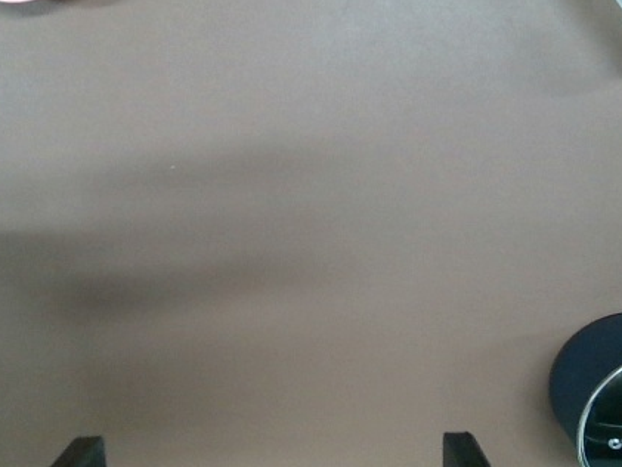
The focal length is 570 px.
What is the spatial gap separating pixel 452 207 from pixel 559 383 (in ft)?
0.674

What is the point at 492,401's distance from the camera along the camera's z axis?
598 mm

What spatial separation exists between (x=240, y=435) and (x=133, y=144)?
0.325 m

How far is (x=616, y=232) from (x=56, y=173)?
0.540m

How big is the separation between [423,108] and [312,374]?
0.948 feet

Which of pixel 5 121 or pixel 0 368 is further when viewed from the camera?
pixel 0 368

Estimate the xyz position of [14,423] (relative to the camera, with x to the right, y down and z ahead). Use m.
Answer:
(-0.323, 0.207, 0.621)

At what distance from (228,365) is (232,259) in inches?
4.59

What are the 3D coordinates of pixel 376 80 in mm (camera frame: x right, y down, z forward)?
(59, -138, 514)

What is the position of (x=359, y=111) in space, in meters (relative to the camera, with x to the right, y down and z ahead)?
(0.045, -0.111, 0.522)

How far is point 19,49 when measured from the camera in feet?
1.690

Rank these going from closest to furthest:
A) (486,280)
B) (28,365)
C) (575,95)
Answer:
(575,95)
(486,280)
(28,365)

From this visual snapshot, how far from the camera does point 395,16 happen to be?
499mm

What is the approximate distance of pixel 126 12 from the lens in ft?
1.652

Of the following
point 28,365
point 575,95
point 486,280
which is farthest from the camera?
point 28,365

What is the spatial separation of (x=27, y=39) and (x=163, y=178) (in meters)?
0.171

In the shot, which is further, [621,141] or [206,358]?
[206,358]

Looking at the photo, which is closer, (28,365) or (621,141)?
(621,141)

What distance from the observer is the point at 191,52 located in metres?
0.512

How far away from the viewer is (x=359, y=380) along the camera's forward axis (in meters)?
0.595

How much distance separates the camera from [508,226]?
54.7cm

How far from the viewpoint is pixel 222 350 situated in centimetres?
59.0

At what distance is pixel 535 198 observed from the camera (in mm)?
539
